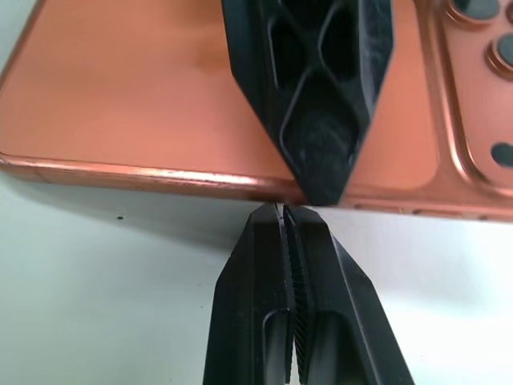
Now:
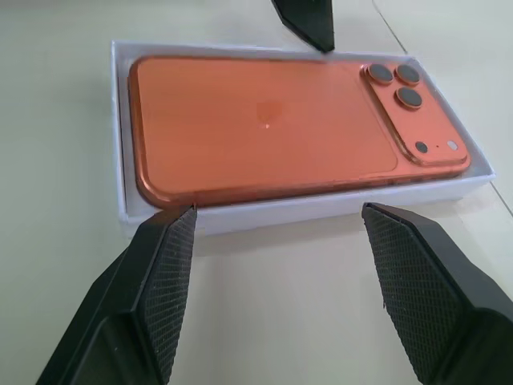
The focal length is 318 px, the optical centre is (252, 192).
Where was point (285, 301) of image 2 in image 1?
out of view
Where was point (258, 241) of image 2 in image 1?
out of view
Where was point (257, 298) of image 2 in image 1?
out of view
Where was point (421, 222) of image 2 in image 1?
on the gripper
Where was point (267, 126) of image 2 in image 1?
out of view
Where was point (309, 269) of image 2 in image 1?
out of view
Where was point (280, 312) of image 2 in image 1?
out of view
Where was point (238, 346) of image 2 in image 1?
out of view
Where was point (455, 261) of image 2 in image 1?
on the gripper
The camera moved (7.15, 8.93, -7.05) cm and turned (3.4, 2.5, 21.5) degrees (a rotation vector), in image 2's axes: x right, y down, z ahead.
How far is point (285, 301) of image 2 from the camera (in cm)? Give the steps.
In image 1: out of view, so can't triangulate
Depth ≈ 12.5 cm
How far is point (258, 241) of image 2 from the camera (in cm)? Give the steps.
In image 1: out of view, so can't triangulate
Depth ≈ 13.9 cm
